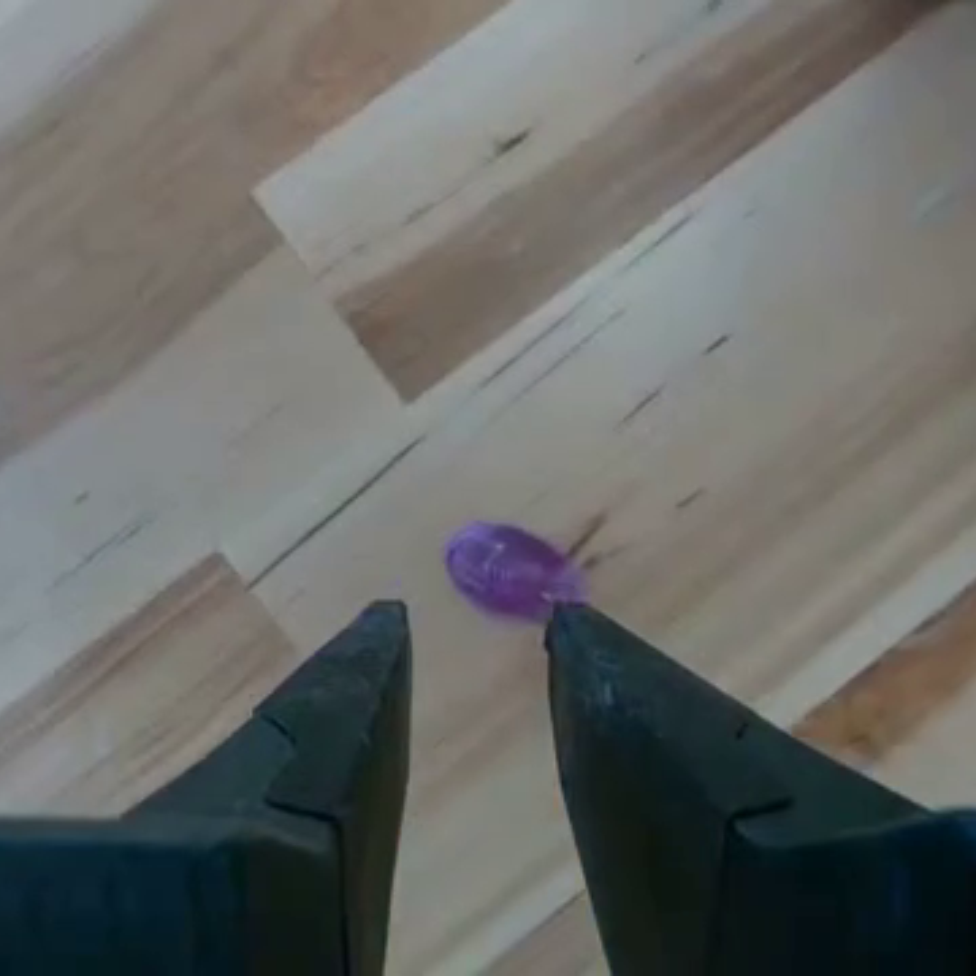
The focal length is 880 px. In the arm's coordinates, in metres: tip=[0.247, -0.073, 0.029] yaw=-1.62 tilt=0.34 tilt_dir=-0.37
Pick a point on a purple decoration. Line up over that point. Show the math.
Purple decoration: pixel (513, 573)
Going straight down, the gripper lands at: (439, 601)
Error right in the image ≈ 0.013 m
Error up in the image ≈ 0.005 m
Image right, in the arm's axes = (cos(yaw), sin(yaw)) = (cos(-1.62), sin(-1.62)) = (-0.049, -0.999)
Image up, in the arm's axes = (-sin(yaw), cos(yaw)) = (0.999, -0.049)
Move = error right × image right + error up × image up = 0.013 × (-0.049, -0.999) + 0.005 × (0.999, -0.049) = (0.004, -0.013) m
Goal = tip + move = (0.247, -0.073) + (0.004, -0.013) = (0.251, -0.086) m
Length of the move = √(0.004² + (-0.013)²) = 0.014 m
Lined up already (within 0.02 m)? 0.014 < 0.02, so yes
